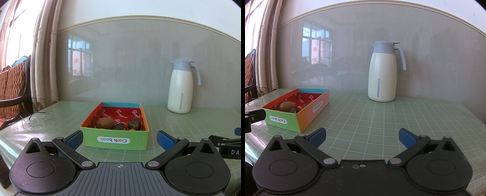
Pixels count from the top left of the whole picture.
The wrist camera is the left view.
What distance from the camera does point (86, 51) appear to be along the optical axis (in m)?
0.635

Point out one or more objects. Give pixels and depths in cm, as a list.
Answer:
- box (115, 139): 25.4 cm

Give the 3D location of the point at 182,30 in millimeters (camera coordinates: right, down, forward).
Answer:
(370, -439, 483)

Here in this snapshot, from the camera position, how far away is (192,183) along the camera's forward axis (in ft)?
0.122

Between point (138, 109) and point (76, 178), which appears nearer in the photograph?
point (76, 178)

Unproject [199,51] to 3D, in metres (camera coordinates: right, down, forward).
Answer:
(0.473, -0.318, 0.495)

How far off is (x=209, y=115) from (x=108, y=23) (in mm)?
785

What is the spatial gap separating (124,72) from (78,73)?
0.303 meters

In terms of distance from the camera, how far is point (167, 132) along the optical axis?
34.6 centimetres

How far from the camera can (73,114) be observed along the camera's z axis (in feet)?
1.572

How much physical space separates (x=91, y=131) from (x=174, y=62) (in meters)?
0.487

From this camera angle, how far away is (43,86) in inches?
25.39

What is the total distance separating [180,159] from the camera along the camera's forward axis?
6.0 cm

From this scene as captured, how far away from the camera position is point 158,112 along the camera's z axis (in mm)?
521

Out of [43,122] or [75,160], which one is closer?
[75,160]

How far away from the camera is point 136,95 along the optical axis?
0.643 metres

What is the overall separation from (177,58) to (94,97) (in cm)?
55.8

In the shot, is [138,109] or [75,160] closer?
[75,160]
